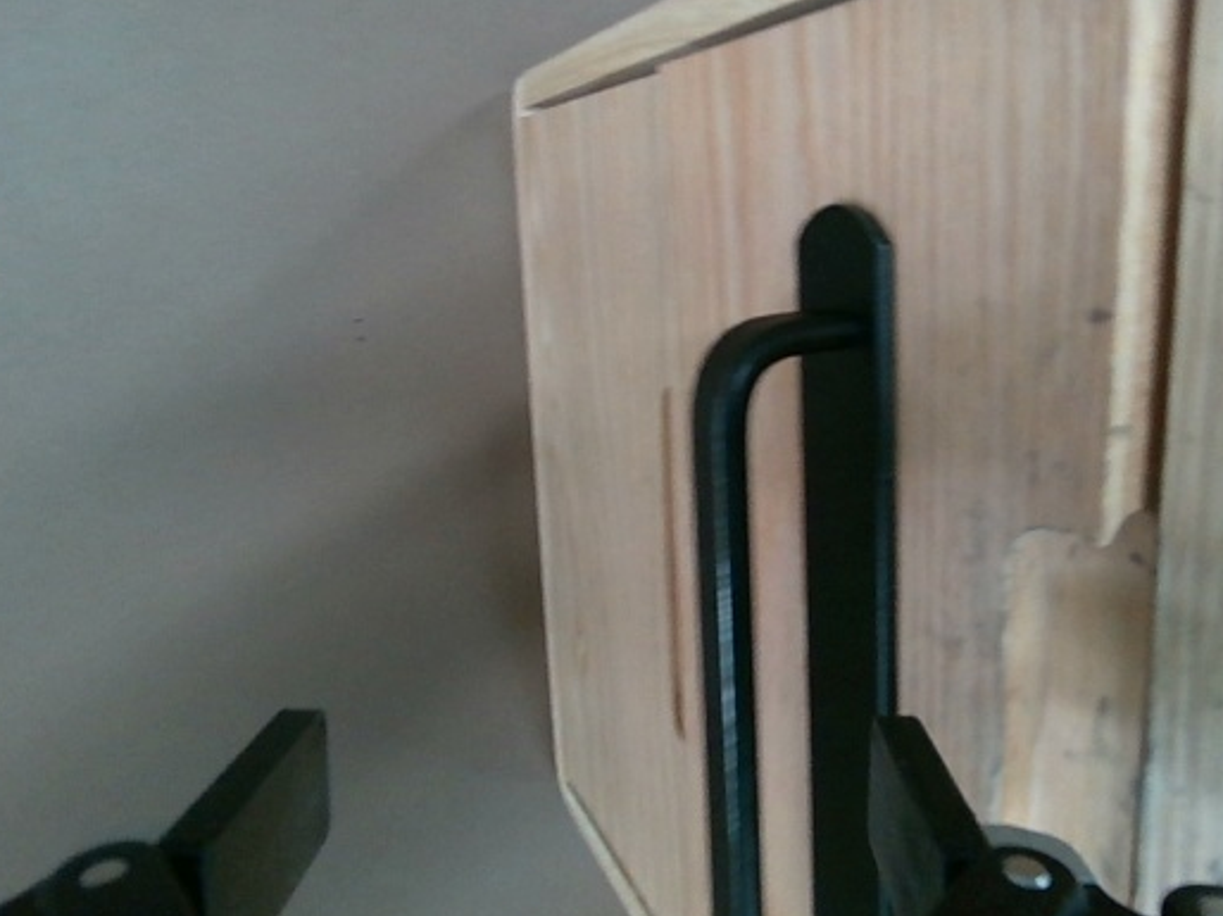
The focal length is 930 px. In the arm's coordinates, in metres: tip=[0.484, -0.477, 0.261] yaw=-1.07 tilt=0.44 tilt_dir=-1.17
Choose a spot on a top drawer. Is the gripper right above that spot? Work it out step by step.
Top drawer: pixel (607, 400)
Going straight down, the gripper lands at: (371, 401)
Gap right in the image ≈ 0.065 m
Gap up in the image ≈ 0.015 m
Image right, in the arm's axes = (cos(yaw), sin(yaw)) = (cos(-1.07), sin(-1.07)) = (0.480, -0.877)
Image up, in the arm's axes = (-sin(yaw), cos(yaw)) = (0.877, 0.480)
Move = gap right × image right + gap up × image up = 0.065 × (0.480, -0.877) + 0.015 × (0.877, 0.480) = (0.044, -0.050) m
New position = tip + move = (0.484, -0.477) + (0.044, -0.050) = (0.528, -0.527) m
Distance to move = √(0.044² + (-0.050)²) = 0.067 m
Lined up (within 0.02 m)? 0.067 ≥ 0.02, so no
